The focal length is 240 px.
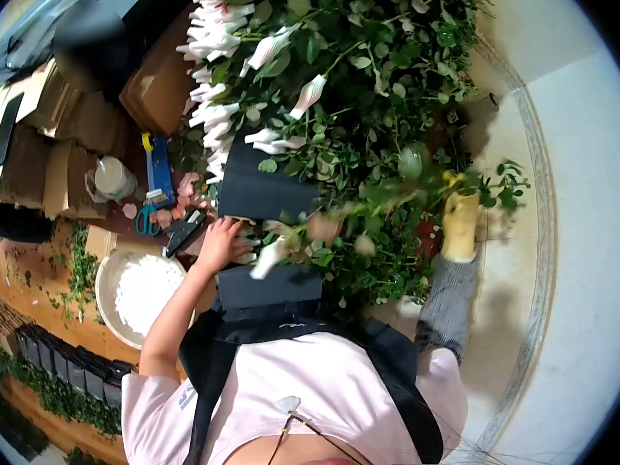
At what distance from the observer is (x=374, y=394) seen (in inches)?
7.86

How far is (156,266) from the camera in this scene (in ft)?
3.367

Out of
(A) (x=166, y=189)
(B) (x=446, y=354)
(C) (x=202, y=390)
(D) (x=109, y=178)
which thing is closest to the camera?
(C) (x=202, y=390)

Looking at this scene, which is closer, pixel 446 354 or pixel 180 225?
pixel 446 354

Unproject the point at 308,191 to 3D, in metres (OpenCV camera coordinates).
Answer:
(-0.004, -0.108, 0.615)

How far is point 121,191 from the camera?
0.434 meters

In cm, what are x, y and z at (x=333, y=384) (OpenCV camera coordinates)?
(2.7, 15.9, 21.3)

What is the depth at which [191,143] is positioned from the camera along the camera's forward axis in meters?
0.603

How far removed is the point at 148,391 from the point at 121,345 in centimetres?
138.3

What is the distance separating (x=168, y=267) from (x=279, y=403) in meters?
1.105

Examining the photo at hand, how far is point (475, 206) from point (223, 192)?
555 mm

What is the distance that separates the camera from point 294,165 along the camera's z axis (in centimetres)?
59.5

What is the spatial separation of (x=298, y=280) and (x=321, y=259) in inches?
5.09

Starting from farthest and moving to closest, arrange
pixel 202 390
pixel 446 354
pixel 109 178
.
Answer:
1. pixel 109 178
2. pixel 446 354
3. pixel 202 390

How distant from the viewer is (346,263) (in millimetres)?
663

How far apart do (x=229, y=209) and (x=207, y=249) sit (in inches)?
4.85

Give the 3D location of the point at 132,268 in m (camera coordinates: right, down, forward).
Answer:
(-0.923, 0.192, 0.982)

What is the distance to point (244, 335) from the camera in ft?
0.892

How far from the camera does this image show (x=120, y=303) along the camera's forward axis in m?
0.928

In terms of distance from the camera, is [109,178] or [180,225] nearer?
[109,178]

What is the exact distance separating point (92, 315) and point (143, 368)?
133.8cm

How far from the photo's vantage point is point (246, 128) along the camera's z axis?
555mm
